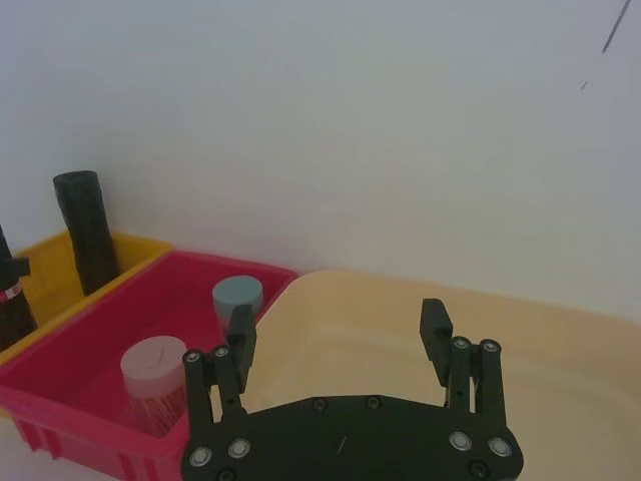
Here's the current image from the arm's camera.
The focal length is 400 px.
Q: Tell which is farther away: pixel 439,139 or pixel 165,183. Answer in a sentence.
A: For pixel 439,139 versus pixel 165,183, the deeper object is pixel 165,183.
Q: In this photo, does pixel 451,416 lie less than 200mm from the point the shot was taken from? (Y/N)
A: Y
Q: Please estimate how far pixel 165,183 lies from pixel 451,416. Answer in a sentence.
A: The distance from pixel 165,183 to pixel 451,416 is 446mm.
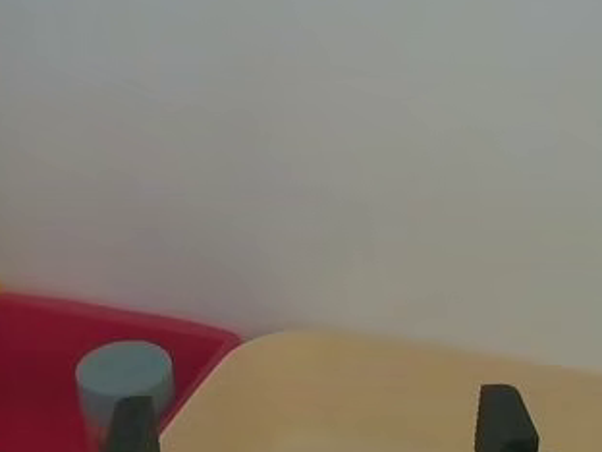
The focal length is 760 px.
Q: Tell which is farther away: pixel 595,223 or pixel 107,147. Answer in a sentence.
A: For pixel 595,223 versus pixel 107,147, the deeper object is pixel 107,147.
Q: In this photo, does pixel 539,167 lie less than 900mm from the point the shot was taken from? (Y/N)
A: Y
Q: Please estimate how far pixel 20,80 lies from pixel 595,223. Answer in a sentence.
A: The distance from pixel 20,80 to pixel 595,223 is 327mm.
